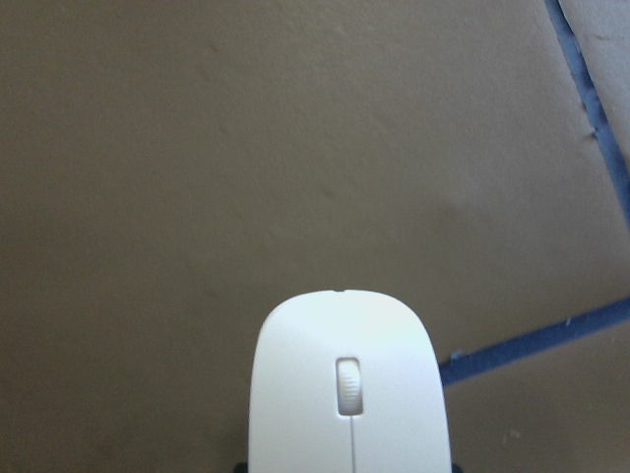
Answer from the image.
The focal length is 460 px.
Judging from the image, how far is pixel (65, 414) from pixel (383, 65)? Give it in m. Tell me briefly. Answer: About 0.208 meters, straight-line.
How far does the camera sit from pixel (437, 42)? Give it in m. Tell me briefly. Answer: Around 0.227 meters.
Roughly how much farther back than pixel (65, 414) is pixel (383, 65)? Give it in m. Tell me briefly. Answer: by 0.038 meters
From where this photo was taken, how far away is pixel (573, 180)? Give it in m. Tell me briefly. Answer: Depth: 0.224 meters.
